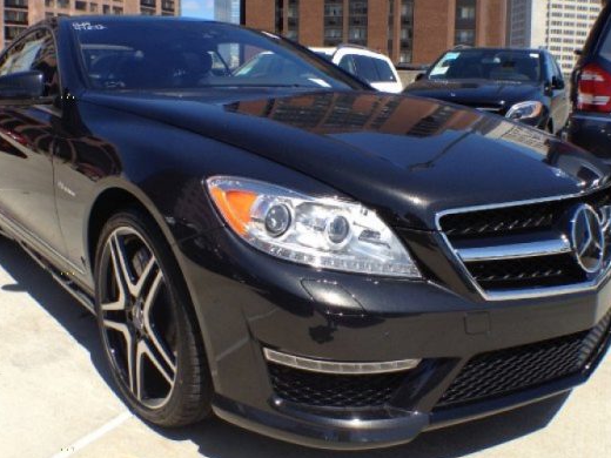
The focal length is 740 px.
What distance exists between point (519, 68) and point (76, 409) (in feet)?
23.5

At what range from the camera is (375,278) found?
208 centimetres

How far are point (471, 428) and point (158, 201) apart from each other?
1.38m

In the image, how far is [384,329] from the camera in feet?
6.73

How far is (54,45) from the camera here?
3617 millimetres

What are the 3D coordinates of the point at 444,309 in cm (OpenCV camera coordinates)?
(39, 22, 209)

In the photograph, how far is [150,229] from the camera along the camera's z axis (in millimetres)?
2498

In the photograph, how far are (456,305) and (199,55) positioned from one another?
207 centimetres

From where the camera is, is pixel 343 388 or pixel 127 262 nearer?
pixel 343 388

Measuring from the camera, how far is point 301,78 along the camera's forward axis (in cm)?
373

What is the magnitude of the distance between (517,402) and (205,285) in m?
1.03

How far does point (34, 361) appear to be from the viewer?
331 cm

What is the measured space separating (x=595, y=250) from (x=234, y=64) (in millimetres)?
2041

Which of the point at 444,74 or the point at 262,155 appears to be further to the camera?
the point at 444,74

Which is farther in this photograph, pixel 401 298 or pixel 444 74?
pixel 444 74

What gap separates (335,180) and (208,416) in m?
1.06

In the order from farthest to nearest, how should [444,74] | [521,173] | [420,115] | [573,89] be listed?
[444,74] > [573,89] > [420,115] > [521,173]

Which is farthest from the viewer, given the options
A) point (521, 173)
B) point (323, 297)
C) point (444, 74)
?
point (444, 74)

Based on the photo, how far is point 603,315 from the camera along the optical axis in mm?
2518

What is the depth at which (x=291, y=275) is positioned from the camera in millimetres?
2063

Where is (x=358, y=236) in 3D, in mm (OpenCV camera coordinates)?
(153, 21, 2128)

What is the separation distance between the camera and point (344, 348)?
2052mm

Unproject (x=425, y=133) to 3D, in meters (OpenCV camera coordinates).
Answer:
(0.44, -0.35, 2.73)
